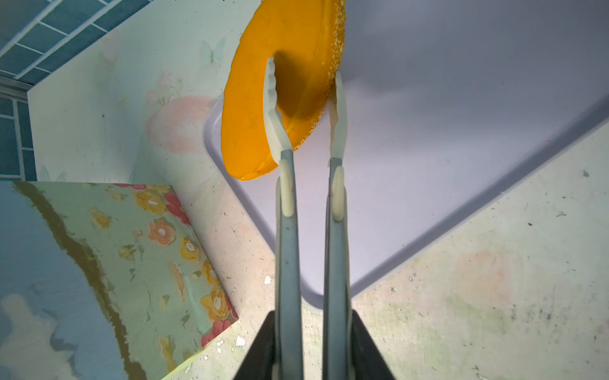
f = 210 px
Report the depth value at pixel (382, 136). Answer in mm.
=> 210 mm
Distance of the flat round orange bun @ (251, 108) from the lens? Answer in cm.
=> 15.7 cm
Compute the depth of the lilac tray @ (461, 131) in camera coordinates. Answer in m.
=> 0.188 m
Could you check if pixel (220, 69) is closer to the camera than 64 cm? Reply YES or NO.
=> YES
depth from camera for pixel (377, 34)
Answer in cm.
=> 20.8 cm
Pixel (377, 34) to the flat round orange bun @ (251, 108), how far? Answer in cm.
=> 14.8 cm
